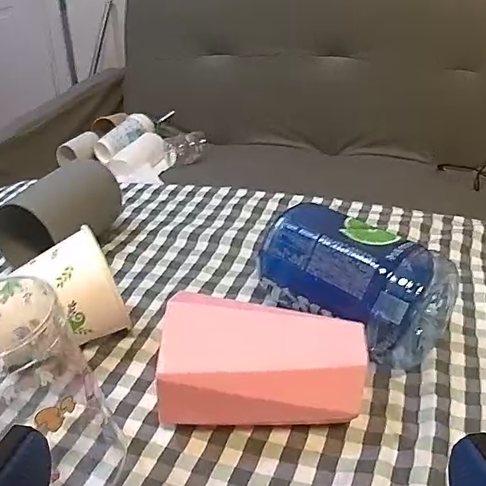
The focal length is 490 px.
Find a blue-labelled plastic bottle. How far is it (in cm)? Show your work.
Pixel: (324, 261)
Opposite edges: (267, 232), (445, 328)
Apparent span = sqrt((445 - 267)**2 + (328 - 232)**2) = 202 px
Real span ~ 11.9 cm
Depth = focal length * real span / apparent span = 490 * 11.9 / 202 = 28.9 cm
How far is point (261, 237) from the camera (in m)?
0.40
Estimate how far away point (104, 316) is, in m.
0.28
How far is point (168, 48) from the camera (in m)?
1.15
